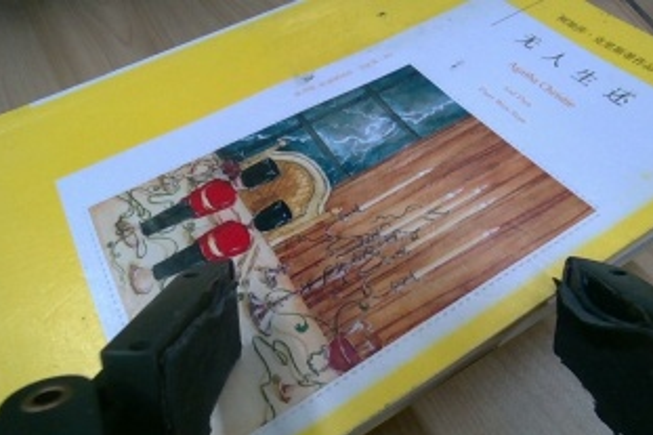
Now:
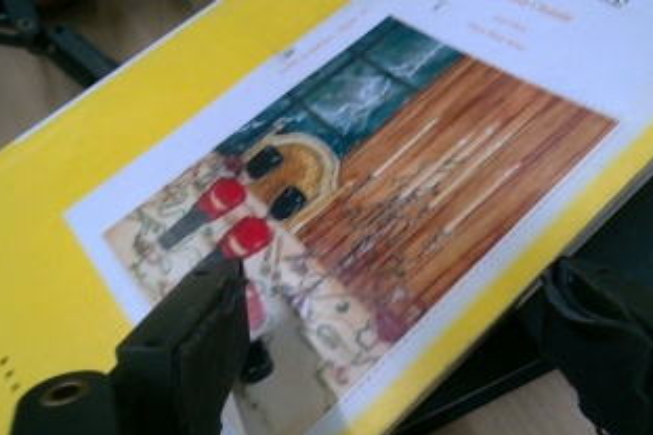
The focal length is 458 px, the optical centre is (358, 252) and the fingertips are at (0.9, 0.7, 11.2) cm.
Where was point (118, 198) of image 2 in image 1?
[112, 178]
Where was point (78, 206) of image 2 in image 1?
[72, 177]
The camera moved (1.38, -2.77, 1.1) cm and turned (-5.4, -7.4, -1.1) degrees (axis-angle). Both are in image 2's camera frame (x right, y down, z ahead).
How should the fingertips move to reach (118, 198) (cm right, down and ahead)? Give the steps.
Match in image 1: (112, 178)
Lens distortion: small
Without the rotation = (112, 178) rotated by (5.4, 7.4, 1.1) degrees = (182, 134)
Parallax in x = 182 - 118 = 64 px
Pixels from centre = 182 - 358 = -176 px
Depth = (focal length * move right - pixels from centre * move ahead) / parallax = (458 * 1.38 - (-176) * 1.1) / 64 = (632.04 - (-193.6)) / 64 = 825.64 / 64 = 12.9 cm
Right of the camera = (x - centre x) * depth / focal length = (118 - 358) * 12.9 / 458 = -6.8 cm
Down from the camera = (y - centre y) * depth / focal length = (198 - 252) * 12.9 / 458 = -1.5 cm
From the fingertips = (right, down, depth) - fingertips = (-6.8, -1.5, 12.9) - (0.9, 0.7, 11.2) = (-7.7, -2.2, 1.7) cm
Between the fingers? no
